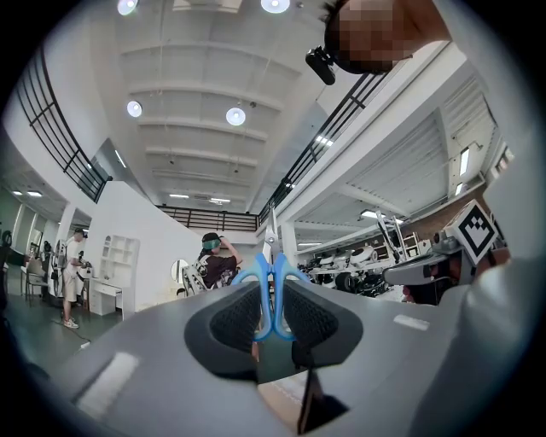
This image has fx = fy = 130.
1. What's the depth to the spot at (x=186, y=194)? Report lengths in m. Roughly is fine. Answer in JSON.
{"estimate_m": 6.9}
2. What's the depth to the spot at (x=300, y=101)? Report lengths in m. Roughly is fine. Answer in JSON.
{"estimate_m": 2.9}
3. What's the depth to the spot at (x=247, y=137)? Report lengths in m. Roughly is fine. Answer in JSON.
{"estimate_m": 5.0}
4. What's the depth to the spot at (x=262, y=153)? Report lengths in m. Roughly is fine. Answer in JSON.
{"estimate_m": 5.5}
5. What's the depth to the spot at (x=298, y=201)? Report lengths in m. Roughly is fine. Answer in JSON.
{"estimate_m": 2.6}
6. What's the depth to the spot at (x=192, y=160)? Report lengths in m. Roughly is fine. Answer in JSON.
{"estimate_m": 5.3}
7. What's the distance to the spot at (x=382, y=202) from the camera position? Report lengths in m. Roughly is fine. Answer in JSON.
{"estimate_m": 2.8}
